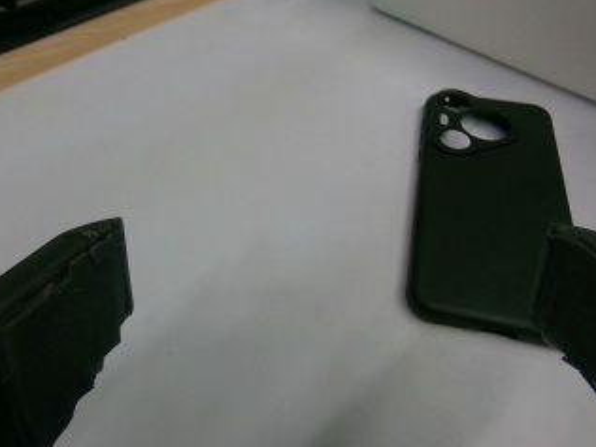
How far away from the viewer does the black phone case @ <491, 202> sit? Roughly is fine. 21 centimetres
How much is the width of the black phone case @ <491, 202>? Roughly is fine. 8 centimetres
